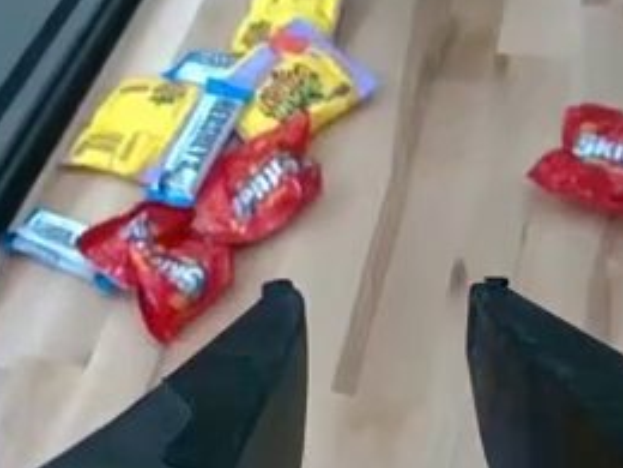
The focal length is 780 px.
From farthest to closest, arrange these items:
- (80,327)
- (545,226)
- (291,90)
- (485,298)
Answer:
(291,90)
(80,327)
(545,226)
(485,298)

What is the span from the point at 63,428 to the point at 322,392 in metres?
0.131

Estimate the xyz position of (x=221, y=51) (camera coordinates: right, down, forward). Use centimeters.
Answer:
(-6.1, -12.5, 52.4)

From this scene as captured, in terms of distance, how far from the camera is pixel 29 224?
18.12 inches

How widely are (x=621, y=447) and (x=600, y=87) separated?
39.7cm

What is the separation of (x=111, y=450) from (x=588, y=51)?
0.434m

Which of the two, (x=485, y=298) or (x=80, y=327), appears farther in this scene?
(x=80, y=327)

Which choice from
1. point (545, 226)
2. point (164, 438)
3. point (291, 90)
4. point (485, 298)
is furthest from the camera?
point (291, 90)

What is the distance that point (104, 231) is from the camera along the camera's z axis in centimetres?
41.4

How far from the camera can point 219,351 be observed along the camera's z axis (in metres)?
0.083

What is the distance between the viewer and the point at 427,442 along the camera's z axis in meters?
0.341

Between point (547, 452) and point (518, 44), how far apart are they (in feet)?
1.357

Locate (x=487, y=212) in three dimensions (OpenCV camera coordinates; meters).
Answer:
(0.090, -0.011, 0.398)

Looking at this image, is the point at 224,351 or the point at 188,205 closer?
the point at 224,351

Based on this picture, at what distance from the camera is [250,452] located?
66mm

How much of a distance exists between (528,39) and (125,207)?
261 millimetres

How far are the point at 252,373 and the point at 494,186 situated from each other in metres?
0.345

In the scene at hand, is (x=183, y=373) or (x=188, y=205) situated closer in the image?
(x=183, y=373)

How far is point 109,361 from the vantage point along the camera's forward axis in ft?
1.334

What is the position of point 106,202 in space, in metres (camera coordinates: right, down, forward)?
(-0.123, -0.019, 0.467)

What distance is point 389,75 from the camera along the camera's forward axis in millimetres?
470

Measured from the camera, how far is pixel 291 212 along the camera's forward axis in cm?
42.1

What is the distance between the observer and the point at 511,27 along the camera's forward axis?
466 millimetres
